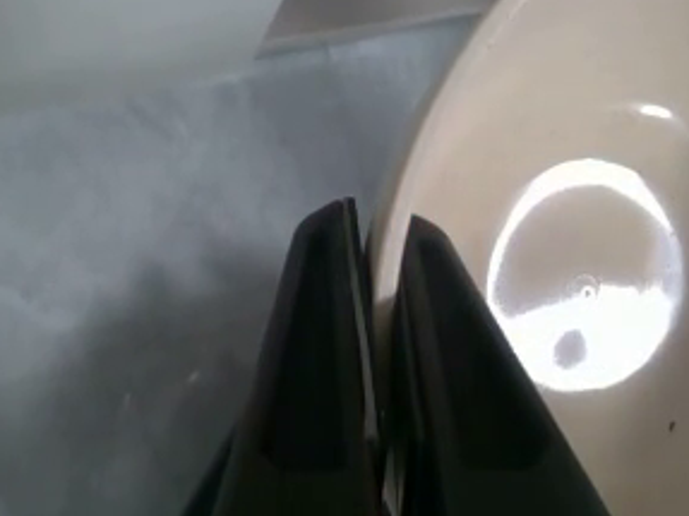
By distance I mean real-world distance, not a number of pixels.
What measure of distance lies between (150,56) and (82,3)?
0.418 feet

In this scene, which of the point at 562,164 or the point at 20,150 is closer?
the point at 562,164

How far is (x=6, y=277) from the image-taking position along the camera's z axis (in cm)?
72.9

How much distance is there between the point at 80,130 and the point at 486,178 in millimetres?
682

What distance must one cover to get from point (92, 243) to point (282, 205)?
19.7 cm

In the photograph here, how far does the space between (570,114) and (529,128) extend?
1.0 centimetres

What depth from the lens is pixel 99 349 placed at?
750 mm

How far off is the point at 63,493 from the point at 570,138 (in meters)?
0.689

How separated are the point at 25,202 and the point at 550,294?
2.205 ft

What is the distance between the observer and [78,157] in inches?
30.03

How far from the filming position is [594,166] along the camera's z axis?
170 mm

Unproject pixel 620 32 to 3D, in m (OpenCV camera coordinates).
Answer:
(0.052, -0.042, 0.149)

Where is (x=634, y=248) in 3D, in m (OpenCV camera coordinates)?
(0.064, -0.002, 0.175)

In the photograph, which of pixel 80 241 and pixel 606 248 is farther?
pixel 80 241

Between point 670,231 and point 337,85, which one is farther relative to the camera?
point 337,85

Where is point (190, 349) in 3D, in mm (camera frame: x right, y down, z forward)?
(-154, 92, 778)

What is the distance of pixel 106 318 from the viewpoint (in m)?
0.756

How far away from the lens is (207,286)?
79.1 centimetres

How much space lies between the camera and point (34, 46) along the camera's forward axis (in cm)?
52.4

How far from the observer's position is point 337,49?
86.0cm

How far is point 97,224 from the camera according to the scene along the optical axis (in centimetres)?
76.2
